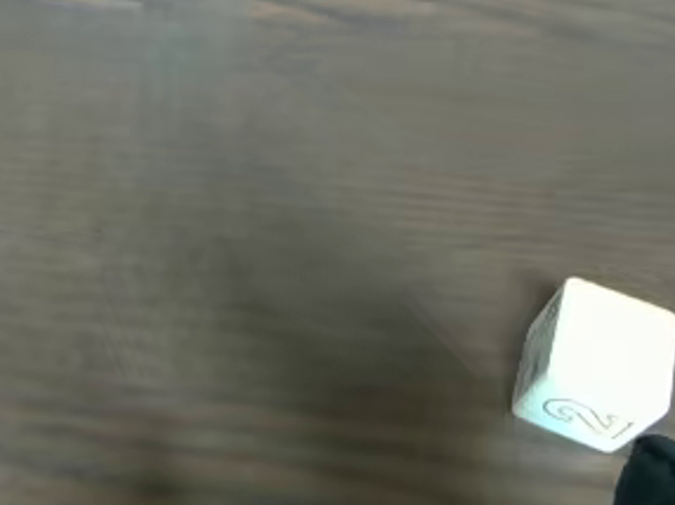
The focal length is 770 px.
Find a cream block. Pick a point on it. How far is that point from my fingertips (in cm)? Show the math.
Where the fingertips would meet: pixel (251, 473), depth ≈ 9.5 cm
Cream block: pixel (600, 364), depth ≈ 18.5 cm
Forward = object depth − fingertip depth = 18.5 − 9.5 = 9.0 cm
Right of the fingertips ≈ 8.4 cm
Down from the fingertips ≈ 0.6 cm
Total distance = √(forward² + right² + down²) = √(9.0² + 8.4² + 0.6²) = 12.3 cm
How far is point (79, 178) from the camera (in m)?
0.245
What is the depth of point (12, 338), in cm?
21.2
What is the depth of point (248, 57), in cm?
28.2
